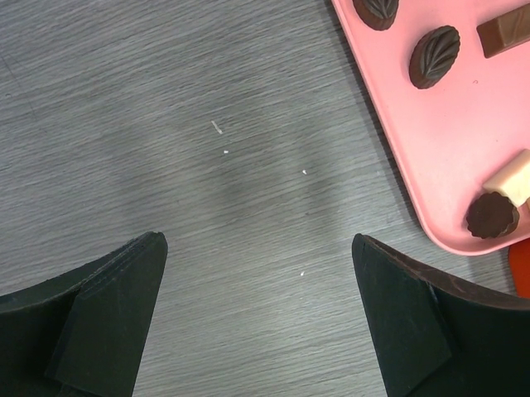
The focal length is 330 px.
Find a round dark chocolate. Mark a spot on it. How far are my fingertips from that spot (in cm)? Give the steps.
Where the fingertips would meet: at (258, 240), depth ~ 14.9 cm
Round dark chocolate: at (376, 12), depth ~ 19.2 cm
Forward = object depth - fingertip depth = 19.2 - 14.9 = 4.3 cm
Right of the fingertips ~ 6.9 cm
Down from the fingertips ~ -13.0 cm
Straight-line distance = sqrt(forward**2 + right**2 + down**2) = sqrt(4.3**2 + 6.9**2 + (-13.0)**2) = 15.3 cm
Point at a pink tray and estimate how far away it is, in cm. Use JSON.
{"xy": [453, 131], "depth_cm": 21.0}
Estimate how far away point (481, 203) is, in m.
0.208
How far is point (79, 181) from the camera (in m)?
0.233
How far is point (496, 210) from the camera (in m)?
0.200
